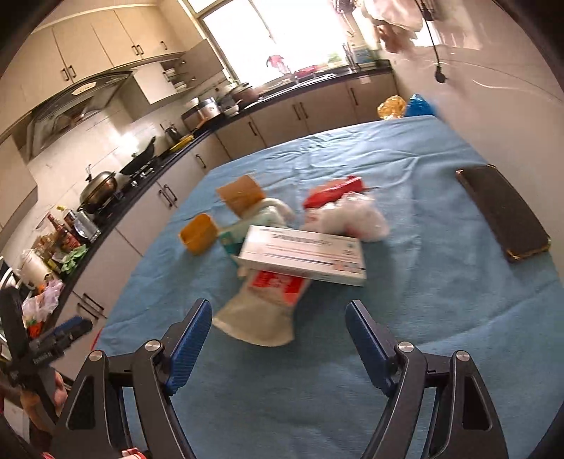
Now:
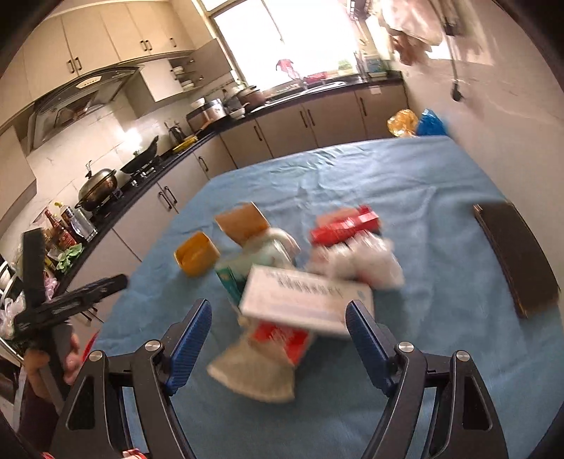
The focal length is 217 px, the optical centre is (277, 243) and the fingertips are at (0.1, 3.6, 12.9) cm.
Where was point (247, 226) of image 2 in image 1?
[245, 193]
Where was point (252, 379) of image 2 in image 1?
[252, 327]
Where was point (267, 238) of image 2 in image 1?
[263, 205]
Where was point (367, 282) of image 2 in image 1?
[356, 235]
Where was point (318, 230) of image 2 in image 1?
[309, 198]
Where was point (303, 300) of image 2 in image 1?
[298, 250]
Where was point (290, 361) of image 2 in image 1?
[288, 305]
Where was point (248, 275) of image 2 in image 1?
[246, 234]
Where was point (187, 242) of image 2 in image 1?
[190, 223]
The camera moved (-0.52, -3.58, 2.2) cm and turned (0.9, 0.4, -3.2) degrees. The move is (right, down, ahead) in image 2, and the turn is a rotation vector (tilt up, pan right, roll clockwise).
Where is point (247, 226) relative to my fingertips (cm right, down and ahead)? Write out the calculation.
Same point in image 1: (245, 193)
Lens distortion: small
Without the rotation = (245, 193) rotated by (-0.9, -0.4, 3.2) degrees = (246, 195)
Parallax in y = 195 − 226 = -31 px
Pixels from centre = 195 − 243 = -48 px
Depth = (focal length × move down − pixels from centre × move ahead) / parallax = (217 × (-3.58) − (-48) × 2.2) / (-31) = (-776.86 − (-105.6)) / (-31) = -671.26 / (-31) = 21.7 cm
Right of the camera ≈ -3.1 cm
Down from the camera ≈ -1.8 cm
Offset = (right, down, depth) − fingertips = (-3.1, -1.8, 21.7) − (0.1, 3.6, 12.9) = (-3.2, -5.4, 8.8) cm
Between the fingers? no
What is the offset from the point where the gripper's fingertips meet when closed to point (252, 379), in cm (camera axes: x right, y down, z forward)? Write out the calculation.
Same point in image 1: (252, 327)
Lens distortion: too large to triangulate
Depth ≈ 14.6 cm
Right of the camera ≈ -2.0 cm
Down from the camera ≈ 10.6 cm
Offset = (right, down, depth) − fingertips = (-2.0, 10.6, 14.6) − (0.1, 3.6, 12.9) = (-2.1, 7.0, 1.7) cm
Between the fingers? no
